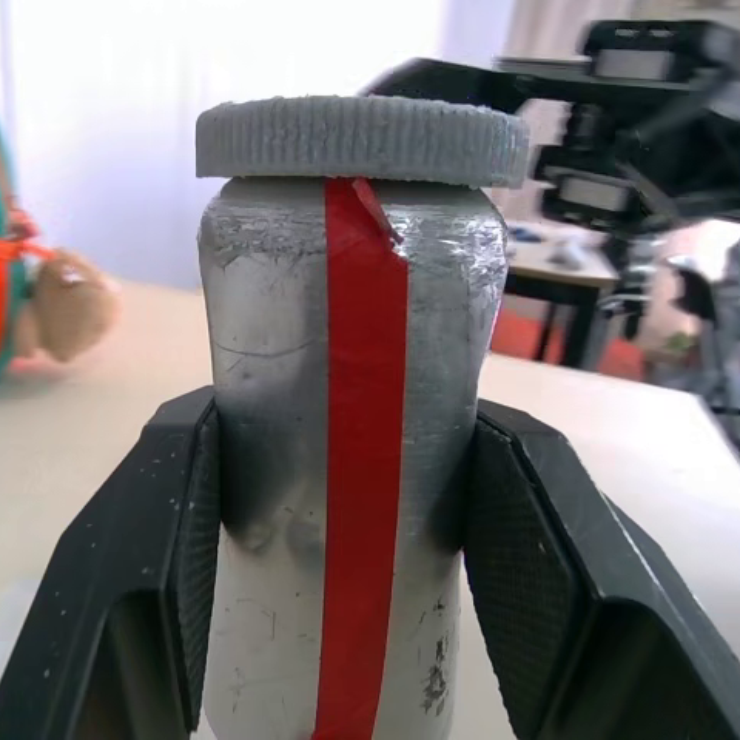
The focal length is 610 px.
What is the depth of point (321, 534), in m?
0.080
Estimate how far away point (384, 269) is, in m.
0.071
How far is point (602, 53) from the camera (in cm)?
18.1
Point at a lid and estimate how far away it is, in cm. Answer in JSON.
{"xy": [363, 139], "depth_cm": 7.0}
